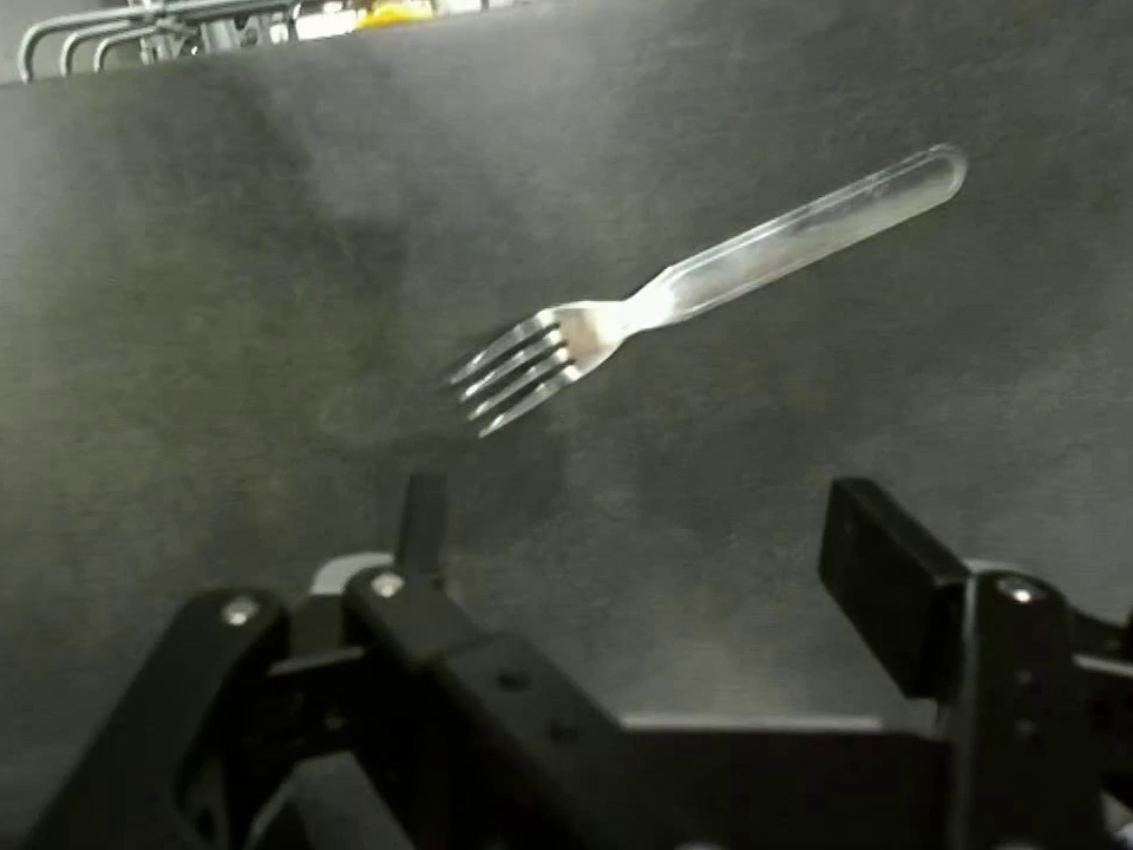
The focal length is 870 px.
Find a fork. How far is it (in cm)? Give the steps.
Location: (709, 280)
Edges: (458, 402), (956, 148)
Size in the image = sqrt((956 - 458)**2 + (402 - 148)**2) = 559 px
Physical size ~ 17.5 cm
Distance from the camera = focal length * physical size / size in the image = 870 * 17.5 / 559 = 27.2 cm
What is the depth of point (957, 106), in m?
0.27
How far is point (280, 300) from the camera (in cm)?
24.7
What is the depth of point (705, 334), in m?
0.28
